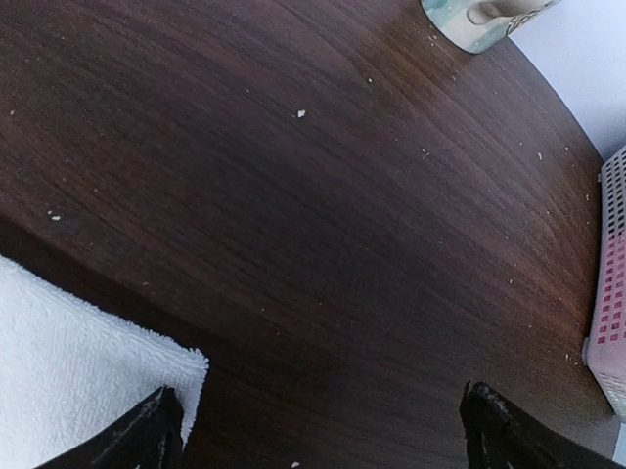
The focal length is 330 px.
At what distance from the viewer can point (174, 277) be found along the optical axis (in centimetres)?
10.9

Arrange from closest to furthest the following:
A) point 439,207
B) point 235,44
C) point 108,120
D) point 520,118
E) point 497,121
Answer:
1. point 108,120
2. point 235,44
3. point 439,207
4. point 497,121
5. point 520,118

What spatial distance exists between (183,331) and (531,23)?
16.49 inches

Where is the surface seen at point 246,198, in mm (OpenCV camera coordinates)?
(-27, -13, 127)

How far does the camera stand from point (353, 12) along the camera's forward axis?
0.183 metres

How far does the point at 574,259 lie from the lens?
234 millimetres

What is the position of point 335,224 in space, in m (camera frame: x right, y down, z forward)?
(0.007, -0.003, 0.140)

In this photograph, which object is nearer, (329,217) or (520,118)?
(329,217)

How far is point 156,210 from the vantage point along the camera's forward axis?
0.364ft

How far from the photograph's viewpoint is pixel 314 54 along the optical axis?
0.522 ft

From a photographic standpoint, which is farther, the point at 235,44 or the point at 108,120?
the point at 235,44

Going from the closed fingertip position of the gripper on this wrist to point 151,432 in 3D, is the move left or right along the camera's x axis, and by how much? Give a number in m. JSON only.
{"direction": "left", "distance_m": 0.048}

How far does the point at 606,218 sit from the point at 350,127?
320 mm

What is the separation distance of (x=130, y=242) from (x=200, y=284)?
3.0 centimetres

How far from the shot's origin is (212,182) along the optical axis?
0.401 feet

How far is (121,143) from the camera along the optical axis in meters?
0.110

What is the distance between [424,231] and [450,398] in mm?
88

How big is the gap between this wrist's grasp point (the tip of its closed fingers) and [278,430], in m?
0.032

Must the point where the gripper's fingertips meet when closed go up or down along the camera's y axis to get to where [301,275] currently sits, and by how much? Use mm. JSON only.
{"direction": "up", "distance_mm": 38}

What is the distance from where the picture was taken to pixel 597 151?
344 millimetres

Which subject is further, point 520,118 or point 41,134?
point 520,118

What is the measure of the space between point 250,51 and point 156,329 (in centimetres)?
13.1

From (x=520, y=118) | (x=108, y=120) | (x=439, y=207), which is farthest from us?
(x=520, y=118)

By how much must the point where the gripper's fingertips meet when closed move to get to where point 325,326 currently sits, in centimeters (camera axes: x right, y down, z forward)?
(0.1, -1.7, 3.6)

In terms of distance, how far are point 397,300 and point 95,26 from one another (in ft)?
0.638

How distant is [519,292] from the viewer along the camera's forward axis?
0.186 metres

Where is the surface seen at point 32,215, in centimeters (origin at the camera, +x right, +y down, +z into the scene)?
(-10.4, -0.6, 9.0)
